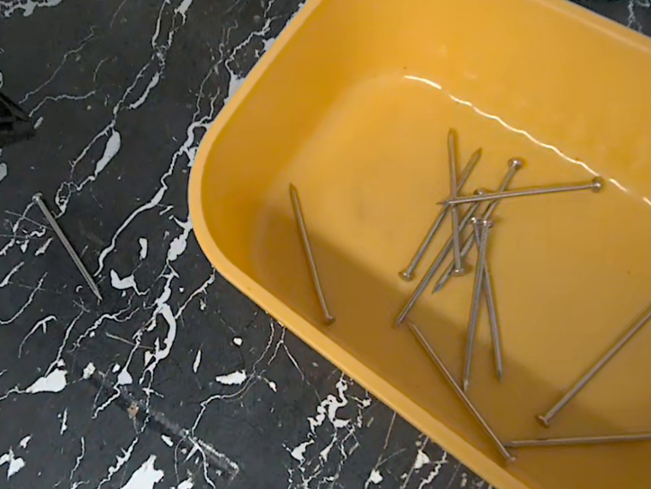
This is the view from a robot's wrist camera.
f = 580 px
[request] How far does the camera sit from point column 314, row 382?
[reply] 27.4 centimetres.
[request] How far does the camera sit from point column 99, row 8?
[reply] 38.1 centimetres.
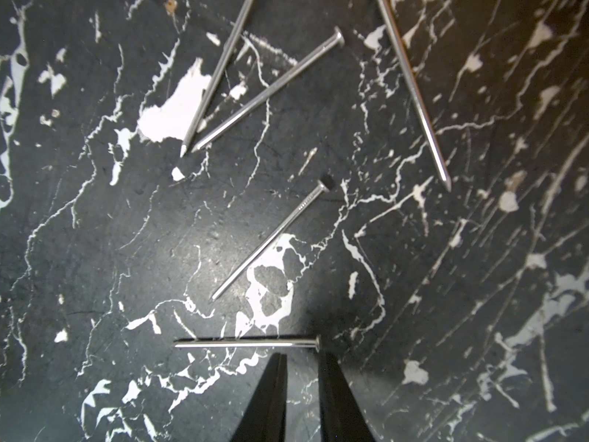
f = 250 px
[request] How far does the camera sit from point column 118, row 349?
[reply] 13.3 centimetres.
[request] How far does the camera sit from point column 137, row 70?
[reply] 11.6 centimetres.
